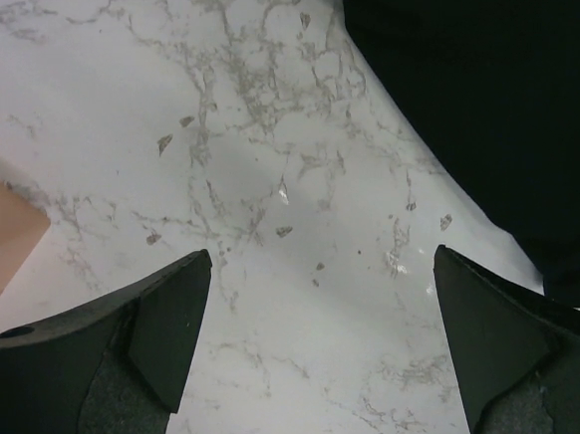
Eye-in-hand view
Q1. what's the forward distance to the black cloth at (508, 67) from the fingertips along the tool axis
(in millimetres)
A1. Roughly 117 millimetres

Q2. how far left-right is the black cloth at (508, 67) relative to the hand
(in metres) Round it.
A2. 0.10 metres to the right

